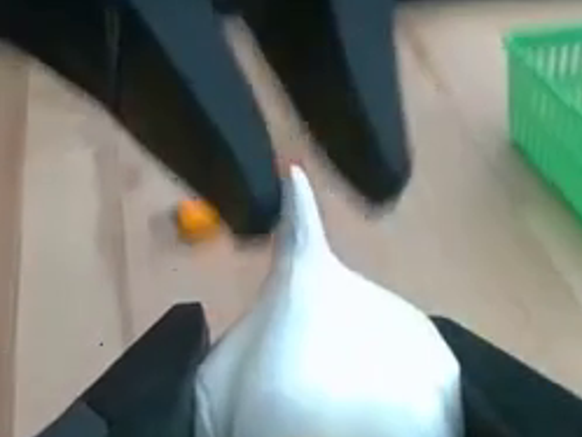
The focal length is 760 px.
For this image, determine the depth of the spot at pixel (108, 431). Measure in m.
0.067 m from the camera.
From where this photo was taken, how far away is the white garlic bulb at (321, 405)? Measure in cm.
I'd estimate 7.8 cm.
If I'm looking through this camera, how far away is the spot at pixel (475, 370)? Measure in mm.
Roughly 86 mm.
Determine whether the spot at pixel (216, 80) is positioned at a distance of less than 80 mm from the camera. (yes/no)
No
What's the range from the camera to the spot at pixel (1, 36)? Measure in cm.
It's about 13.5 cm away.
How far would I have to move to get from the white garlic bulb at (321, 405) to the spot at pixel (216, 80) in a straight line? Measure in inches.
Just about 1.8 in.
